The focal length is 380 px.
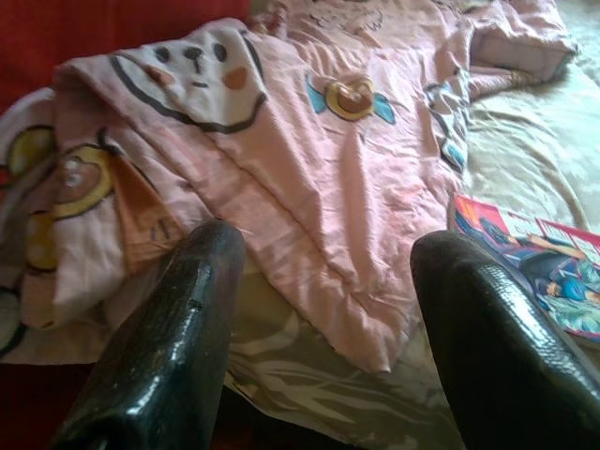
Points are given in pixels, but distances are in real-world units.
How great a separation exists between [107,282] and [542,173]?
54.7 cm

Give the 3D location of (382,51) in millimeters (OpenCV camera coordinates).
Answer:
(129, -273, 578)

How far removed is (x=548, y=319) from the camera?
0.202ft

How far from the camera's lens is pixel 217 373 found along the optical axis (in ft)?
0.239

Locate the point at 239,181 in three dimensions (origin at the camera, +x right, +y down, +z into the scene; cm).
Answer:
(-5.9, -4.7, 38.1)

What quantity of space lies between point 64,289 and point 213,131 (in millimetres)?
196

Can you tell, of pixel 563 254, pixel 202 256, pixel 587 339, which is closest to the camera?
pixel 202 256

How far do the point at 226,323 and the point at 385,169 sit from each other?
1.267 feet

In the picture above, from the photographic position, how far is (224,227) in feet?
0.321

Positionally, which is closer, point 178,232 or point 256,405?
point 178,232

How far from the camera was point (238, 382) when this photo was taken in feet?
1.495

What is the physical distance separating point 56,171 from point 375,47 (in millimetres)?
566

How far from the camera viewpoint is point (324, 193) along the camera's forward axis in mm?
394

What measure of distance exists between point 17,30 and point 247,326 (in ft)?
1.134

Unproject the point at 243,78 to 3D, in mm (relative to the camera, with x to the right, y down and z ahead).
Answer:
(-59, -161, 406)

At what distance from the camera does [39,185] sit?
0.368 m

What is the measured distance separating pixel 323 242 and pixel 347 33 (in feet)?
1.776

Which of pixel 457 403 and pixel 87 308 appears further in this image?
pixel 87 308

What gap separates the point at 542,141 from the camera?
0.574 m

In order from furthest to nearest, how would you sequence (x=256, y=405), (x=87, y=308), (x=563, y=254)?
(x=256, y=405) → (x=563, y=254) → (x=87, y=308)

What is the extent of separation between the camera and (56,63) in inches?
16.03

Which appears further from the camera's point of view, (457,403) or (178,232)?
(178,232)

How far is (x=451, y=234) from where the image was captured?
94 millimetres
